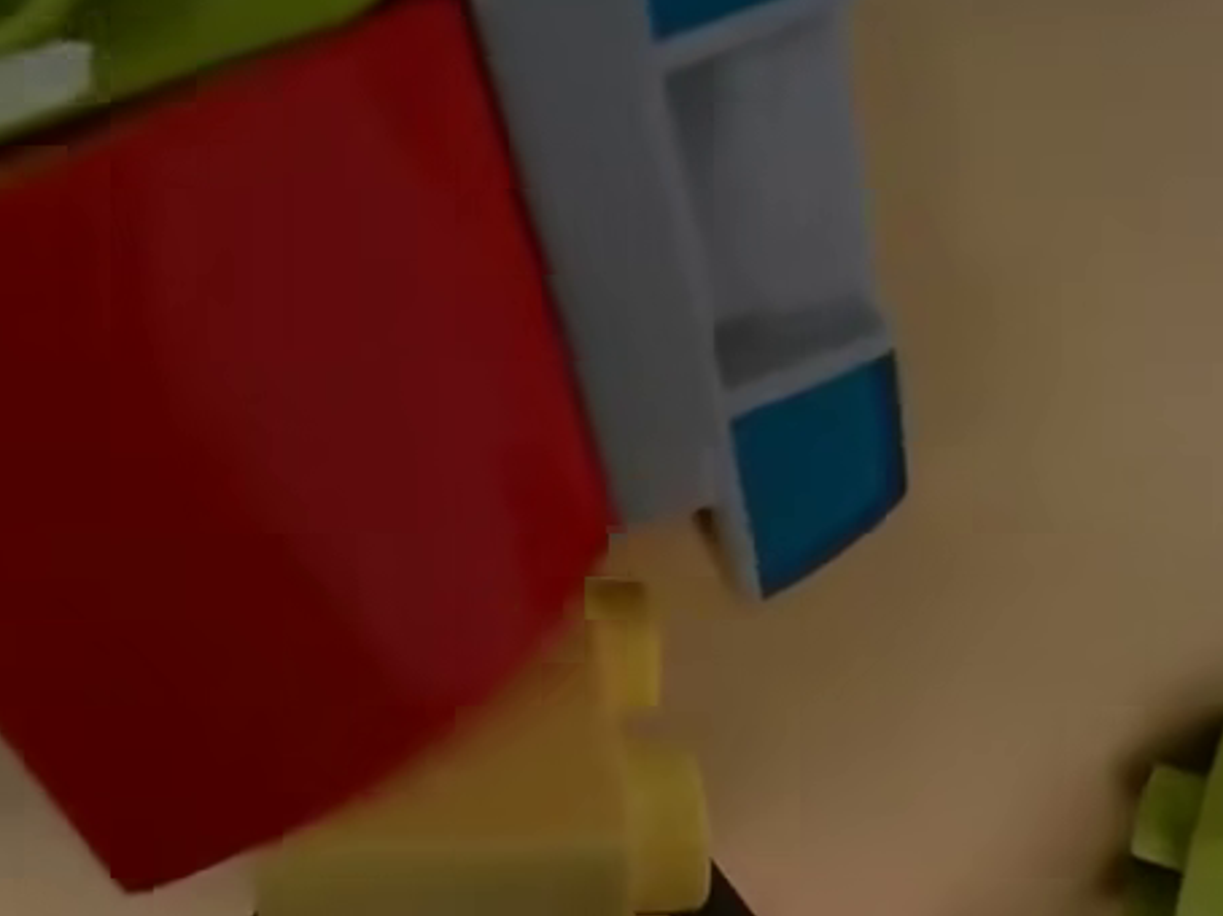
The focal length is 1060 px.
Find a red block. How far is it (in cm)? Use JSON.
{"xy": [195, 424], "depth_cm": 4.8}
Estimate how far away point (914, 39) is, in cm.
6.6
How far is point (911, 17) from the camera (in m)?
0.065
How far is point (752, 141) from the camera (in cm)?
5.5
